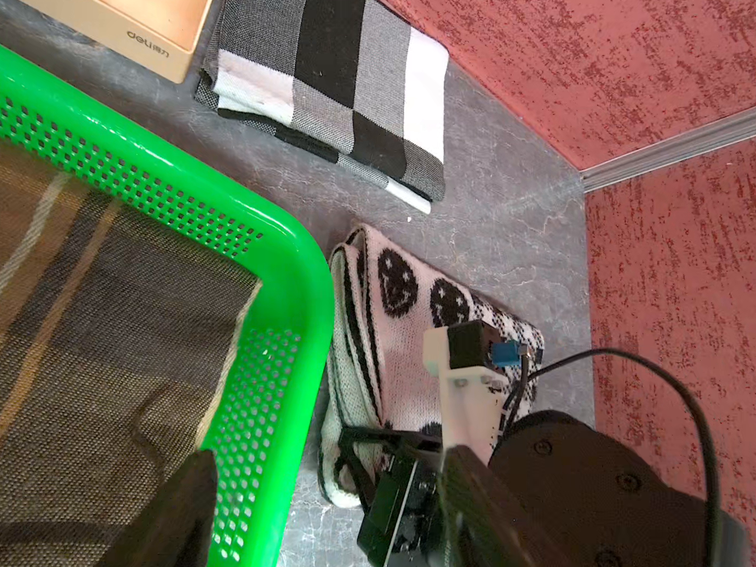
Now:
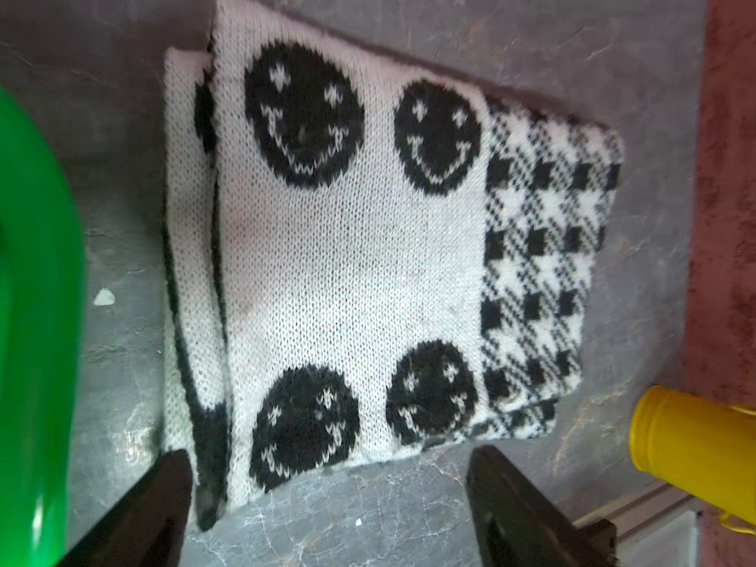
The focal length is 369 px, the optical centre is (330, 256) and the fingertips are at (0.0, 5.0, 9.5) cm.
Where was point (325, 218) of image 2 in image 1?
[397, 333]
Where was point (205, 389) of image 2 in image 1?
[350, 412]
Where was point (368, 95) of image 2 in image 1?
[420, 280]
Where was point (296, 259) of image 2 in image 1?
[384, 350]
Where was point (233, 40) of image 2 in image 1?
[374, 245]
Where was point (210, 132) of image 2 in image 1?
[360, 280]
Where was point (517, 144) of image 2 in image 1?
[487, 322]
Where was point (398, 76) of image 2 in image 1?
[432, 275]
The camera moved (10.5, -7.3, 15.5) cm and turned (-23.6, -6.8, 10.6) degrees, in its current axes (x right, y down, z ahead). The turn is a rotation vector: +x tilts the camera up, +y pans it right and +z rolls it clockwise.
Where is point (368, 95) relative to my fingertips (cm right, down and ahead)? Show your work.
Match in image 1: (420, 280)
Lens distortion: small
Without the rotation = (420, 280) rotated by (23.6, 6.8, -10.6) degrees = (465, 97)
Disparity in x = 465 - 368 = 97 px
Pixels from centre = 465 - 330 = 135 px
Depth = (focal length * move right - pixels from centre * move ahead) / disparity = (369 * 10.5 - 135 * 15.5) / 97 = (3874.5 - 2092.5) / 97 = 1782 / 97 = 18.4 cm
Right of the camera ≈ 1.9 cm
Down from the camera ≈ -7.5 cm
From the fingertips = (right, down, depth) - fingertips = (1.9, -7.5, 18.4) - (0.0, 5.0, 9.5) = (1.9, -12.5, 8.9) cm
If I closed now, would that point be between the fingertips? no
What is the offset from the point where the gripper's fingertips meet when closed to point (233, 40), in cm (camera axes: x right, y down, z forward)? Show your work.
Match in image 1: (374, 245)
Lens distortion: small
Without the rotation = (374, 245) rotated by (23.6, 6.8, -10.6) degrees = (409, 66)
Disparity in x = 409 - 233 = 176 px
Pixels from centre = 409 - 330 = 79 px
Depth = (focal length * move right - pixels from centre * move ahead) / disparity = (369 * 10.5 - 79 * 15.5) / 176 = (3874.5 - 1224.5) / 176 = 2650 / 176 = 15.1 cm
Right of the camera ≈ -4.0 cm
Down from the camera ≈ -8.3 cm
From the fingertips = (right, down, depth) - fingertips = (-4.0, -8.3, 15.1) - (0.0, 5.0, 9.5) = (-4.0, -13.3, 5.6) cm
If I closed now, would that point be between the fingertips? no
